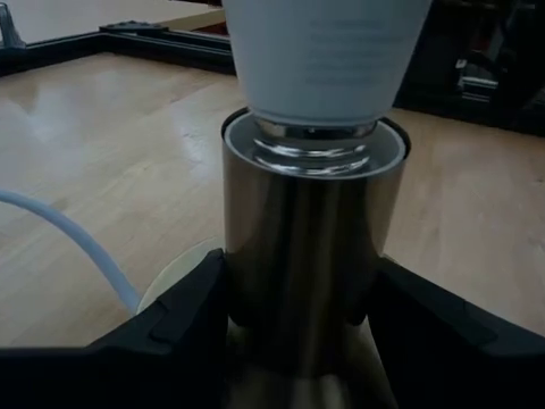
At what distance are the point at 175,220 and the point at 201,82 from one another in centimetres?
22.7

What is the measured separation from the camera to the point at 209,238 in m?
0.165

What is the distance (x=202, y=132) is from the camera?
0.263 m

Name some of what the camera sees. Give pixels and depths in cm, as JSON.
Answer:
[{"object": "white lightbulb", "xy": [325, 57], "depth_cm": 5.5}, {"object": "silvery socket", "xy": [303, 227], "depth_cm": 6.9}]

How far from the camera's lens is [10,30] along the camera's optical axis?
34.8cm

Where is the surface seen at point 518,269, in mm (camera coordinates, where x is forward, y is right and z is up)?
(167, 111, -30)

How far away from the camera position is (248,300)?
8.7 cm

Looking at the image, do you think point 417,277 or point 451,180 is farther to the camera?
point 451,180

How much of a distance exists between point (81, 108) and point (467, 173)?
0.285m

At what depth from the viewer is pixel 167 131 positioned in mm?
260

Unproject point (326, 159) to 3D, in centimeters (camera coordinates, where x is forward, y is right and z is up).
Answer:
(6.5, 0.9, 0.8)

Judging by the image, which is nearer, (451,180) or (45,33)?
(451,180)

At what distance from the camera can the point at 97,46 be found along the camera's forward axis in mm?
424

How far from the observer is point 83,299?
0.434 feet

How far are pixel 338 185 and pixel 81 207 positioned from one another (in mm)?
156

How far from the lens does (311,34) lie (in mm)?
53

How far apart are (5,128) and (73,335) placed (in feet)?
0.643

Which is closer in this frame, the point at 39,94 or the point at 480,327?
the point at 480,327
